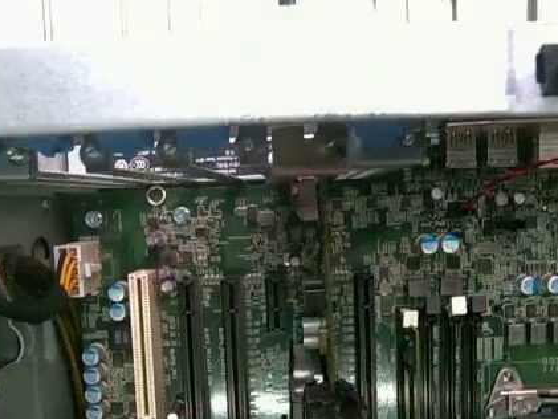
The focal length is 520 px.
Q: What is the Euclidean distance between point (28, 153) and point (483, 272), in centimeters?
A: 19.3 cm
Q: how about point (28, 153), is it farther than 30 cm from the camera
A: no
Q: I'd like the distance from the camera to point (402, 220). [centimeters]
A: 24.0 cm
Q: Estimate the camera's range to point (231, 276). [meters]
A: 0.245 m
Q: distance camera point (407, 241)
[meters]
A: 0.240 m
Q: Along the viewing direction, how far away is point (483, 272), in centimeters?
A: 23.8 cm
